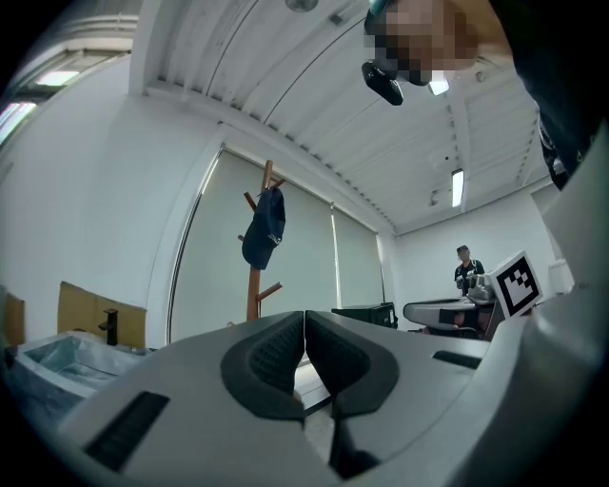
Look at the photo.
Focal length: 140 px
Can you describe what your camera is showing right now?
A fisheye view over a grey and black gripper shows a white room with a cap on a wooden rack, covered windows, a person in the background and another person close by at the top.
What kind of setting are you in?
A white-walled indoor room
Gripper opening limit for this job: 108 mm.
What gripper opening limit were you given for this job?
108 mm
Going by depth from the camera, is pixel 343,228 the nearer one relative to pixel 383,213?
yep
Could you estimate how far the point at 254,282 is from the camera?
0.4 metres or so.
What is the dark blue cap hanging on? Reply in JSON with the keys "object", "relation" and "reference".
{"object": "dark blue cap", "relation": "on", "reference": "wooden coat rack"}
